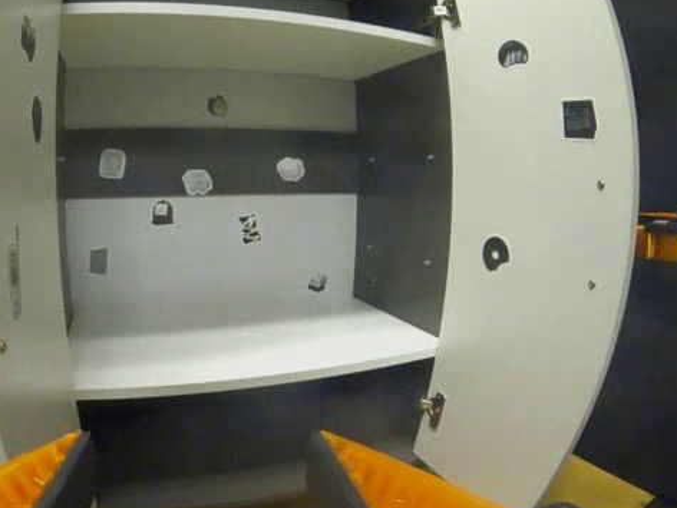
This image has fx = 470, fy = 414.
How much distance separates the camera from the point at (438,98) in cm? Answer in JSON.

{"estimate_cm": 58.0}

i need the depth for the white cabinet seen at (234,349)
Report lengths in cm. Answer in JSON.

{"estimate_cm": 54.9}

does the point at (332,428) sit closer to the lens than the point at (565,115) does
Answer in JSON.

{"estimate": false}

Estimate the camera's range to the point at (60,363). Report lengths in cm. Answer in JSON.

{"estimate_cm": 32.5}

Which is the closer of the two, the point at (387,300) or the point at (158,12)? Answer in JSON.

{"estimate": "point at (158,12)"}

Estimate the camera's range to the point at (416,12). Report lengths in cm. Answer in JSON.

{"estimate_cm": 57.0}

